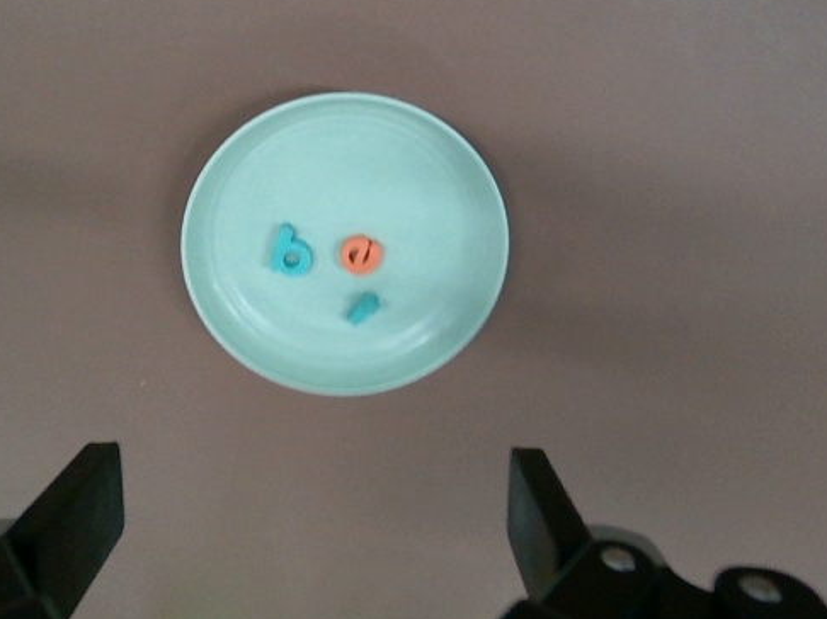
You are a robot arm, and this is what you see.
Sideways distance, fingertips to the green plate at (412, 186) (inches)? 1.7in to the right
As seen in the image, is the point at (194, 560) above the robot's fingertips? no
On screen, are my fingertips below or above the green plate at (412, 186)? below
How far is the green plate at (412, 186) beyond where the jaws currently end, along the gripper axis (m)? 0.248m
